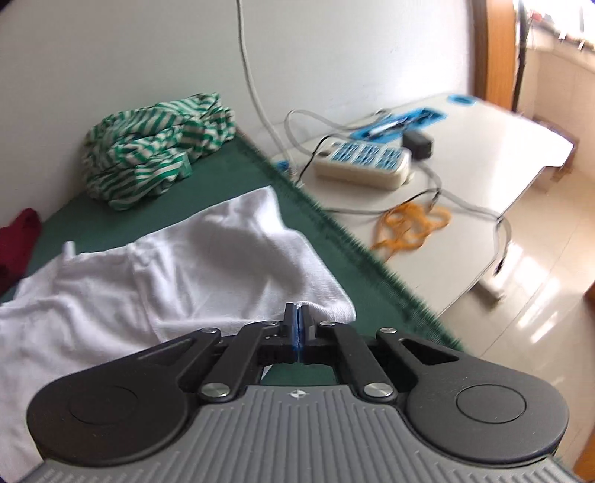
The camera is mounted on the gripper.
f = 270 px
Please determine whether the surface at (484, 235) is closer to the camera than the surface at (287, 67).
yep
Determine whether the surface at (268, 129) is positioned at a distance of less than 33 cm from the camera.
nope
How far is it from the surface at (304, 194) over to the surface at (268, 129) in cm? Digits only.
38.8
